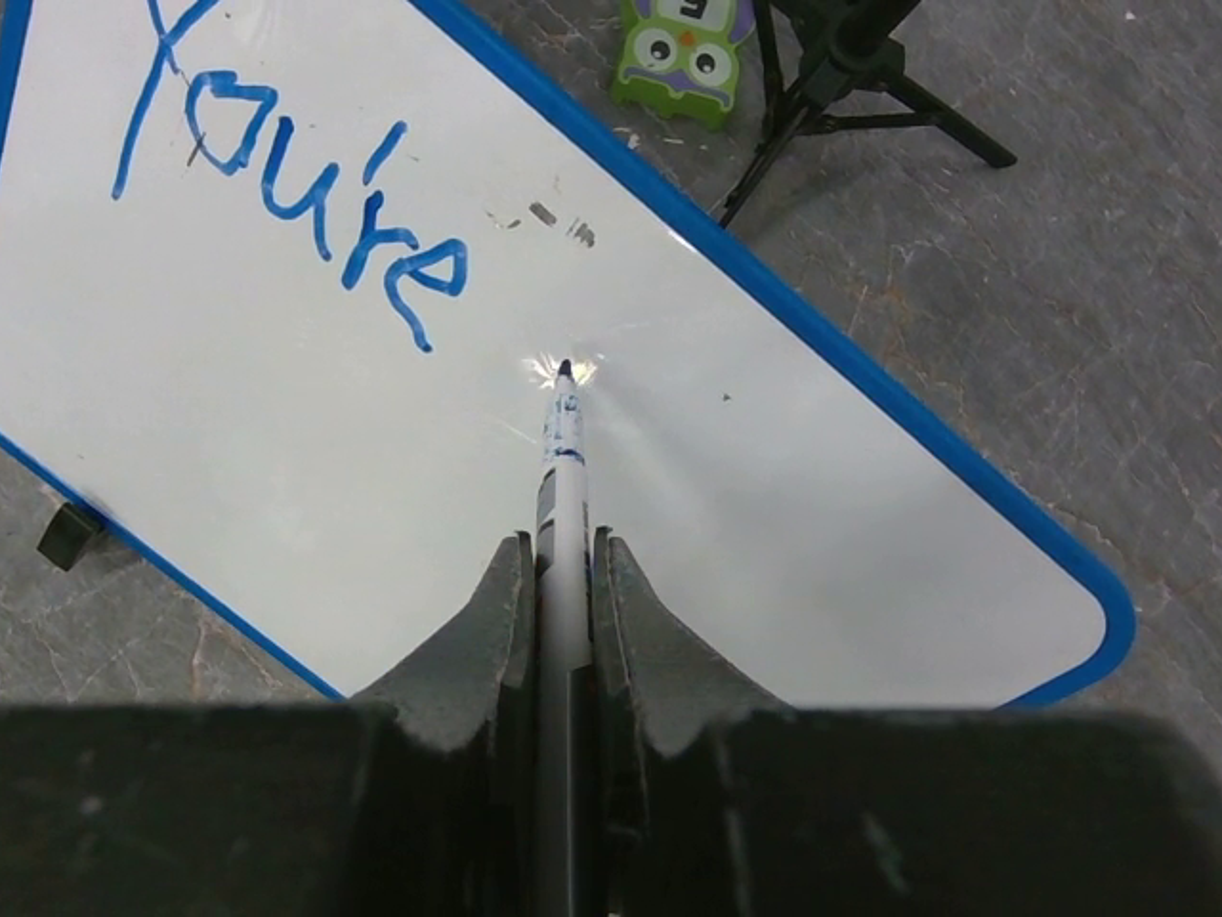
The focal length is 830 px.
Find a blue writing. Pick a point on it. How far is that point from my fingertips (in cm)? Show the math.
Where the fingertips would meet: at (569, 554), depth ~ 15.0 cm
Blue writing: at (220, 81), depth ~ 18.8 cm
Forward = object depth - fingertip depth = 18.8 - 15.0 = 3.8 cm
Right of the fingertips ~ -8.1 cm
Down from the fingertips ~ -10.4 cm
Total distance = sqrt(forward**2 + right**2 + down**2) = sqrt(3.8**2 + (-8.1)**2 + (-10.4)**2) = 13.7 cm
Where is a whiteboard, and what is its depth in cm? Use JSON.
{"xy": [293, 430], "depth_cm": 23.3}
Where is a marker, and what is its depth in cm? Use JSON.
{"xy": [562, 491], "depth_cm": 14.6}
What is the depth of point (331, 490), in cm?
24.0
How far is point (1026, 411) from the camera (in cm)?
36.2
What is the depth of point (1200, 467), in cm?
37.5
